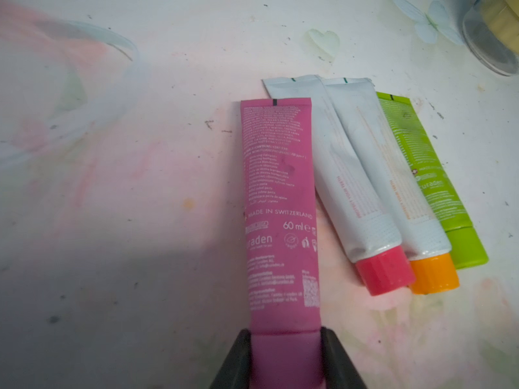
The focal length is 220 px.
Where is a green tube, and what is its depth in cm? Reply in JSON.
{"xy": [469, 254], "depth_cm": 13.7}
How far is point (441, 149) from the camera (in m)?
0.207
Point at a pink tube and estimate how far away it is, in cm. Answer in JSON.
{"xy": [281, 215], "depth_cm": 9.2}
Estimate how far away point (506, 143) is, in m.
0.246
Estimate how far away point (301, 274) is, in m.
0.081
